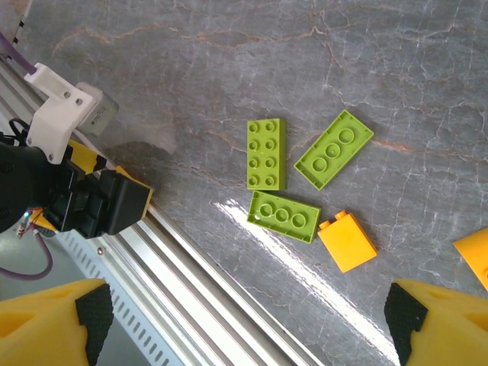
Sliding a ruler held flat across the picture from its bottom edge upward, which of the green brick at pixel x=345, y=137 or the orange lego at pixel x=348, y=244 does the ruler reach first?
The orange lego.
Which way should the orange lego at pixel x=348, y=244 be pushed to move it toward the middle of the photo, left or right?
Left.
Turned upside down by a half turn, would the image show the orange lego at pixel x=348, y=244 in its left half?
Yes.
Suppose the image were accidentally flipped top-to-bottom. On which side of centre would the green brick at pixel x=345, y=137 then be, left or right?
Right.
